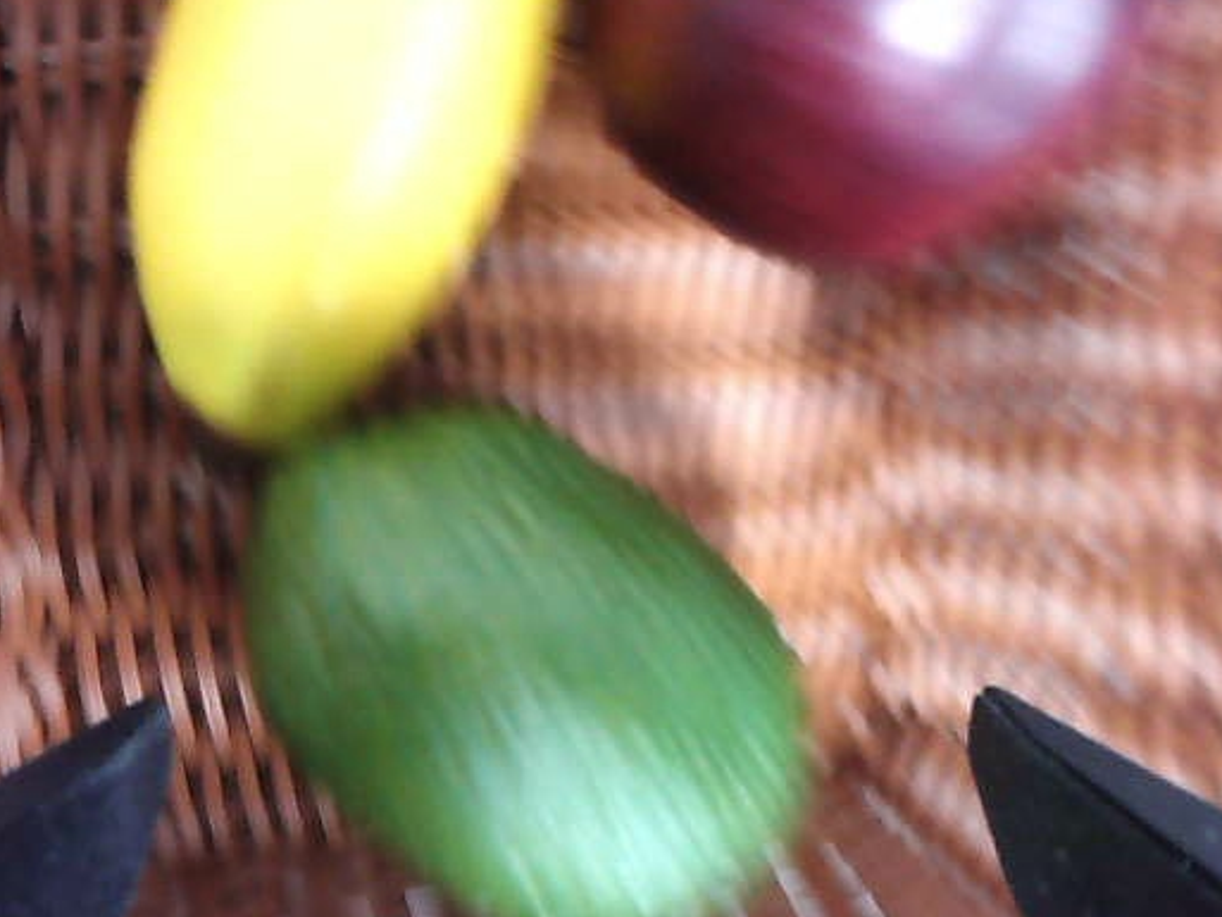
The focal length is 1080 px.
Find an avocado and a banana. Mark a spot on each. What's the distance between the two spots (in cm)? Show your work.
Avocado: pixel (522, 675), depth ≈ 11.8 cm
Banana: pixel (332, 103), depth ≈ 11.4 cm
Offset across the image ≈ 6.4 cm
Depth offset = 11.8 - 11.4 = 0.4 cm
Straight-line distance = √(offset across the image² + depth offset²) = √(6.4² + 0.4²) = 6.4 cm
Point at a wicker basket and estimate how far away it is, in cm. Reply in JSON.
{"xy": [984, 439], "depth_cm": 16.8}
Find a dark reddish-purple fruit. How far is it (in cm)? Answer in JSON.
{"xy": [880, 46], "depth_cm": 11.0}
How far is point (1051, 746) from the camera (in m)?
0.105
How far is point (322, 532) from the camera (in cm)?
12.3
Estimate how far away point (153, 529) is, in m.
0.158
